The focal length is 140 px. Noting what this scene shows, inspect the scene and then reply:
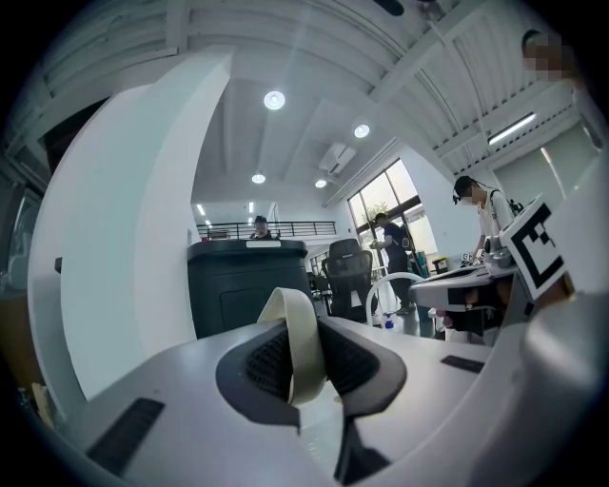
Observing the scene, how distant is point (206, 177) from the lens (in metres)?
4.940

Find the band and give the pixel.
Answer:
(303, 347)

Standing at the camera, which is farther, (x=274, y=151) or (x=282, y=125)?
(x=274, y=151)

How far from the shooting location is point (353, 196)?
6.487 metres

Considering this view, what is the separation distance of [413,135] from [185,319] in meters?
2.897

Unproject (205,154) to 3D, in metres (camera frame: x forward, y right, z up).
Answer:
(4.178, -3.749, 3.365)

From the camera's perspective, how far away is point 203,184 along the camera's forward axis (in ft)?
16.353

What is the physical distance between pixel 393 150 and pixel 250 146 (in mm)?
5188

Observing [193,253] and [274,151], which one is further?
[274,151]

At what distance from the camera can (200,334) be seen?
1.155ft

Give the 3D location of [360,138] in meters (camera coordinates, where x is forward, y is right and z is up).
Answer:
(4.481, 2.036, 4.003)

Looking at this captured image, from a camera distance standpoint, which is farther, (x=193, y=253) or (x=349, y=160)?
(x=349, y=160)

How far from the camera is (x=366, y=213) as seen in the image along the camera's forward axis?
597.7cm

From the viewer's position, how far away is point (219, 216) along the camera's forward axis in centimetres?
574.4

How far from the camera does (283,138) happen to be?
4457 mm

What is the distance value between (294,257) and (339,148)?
5.440 metres

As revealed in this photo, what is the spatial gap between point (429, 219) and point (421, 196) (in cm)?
79.7

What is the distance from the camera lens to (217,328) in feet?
1.241
